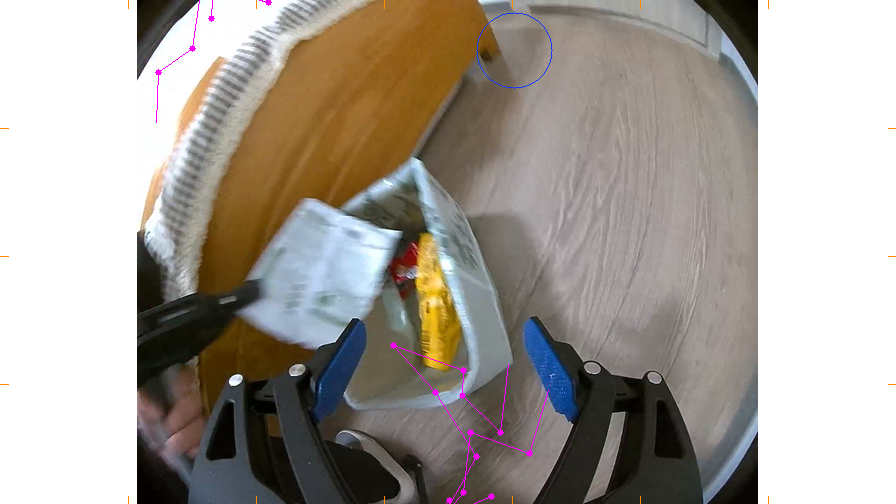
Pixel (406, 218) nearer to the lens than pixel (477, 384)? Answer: No
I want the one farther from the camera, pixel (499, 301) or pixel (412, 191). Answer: Pixel (499, 301)
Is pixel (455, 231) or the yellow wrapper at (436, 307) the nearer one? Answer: Pixel (455, 231)
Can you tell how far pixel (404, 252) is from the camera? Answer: About 42.1 cm
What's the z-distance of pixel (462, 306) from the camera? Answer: About 19.1 cm
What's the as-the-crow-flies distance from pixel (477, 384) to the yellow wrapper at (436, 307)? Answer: About 18.0 cm
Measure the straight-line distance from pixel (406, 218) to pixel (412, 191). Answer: About 8.1 cm
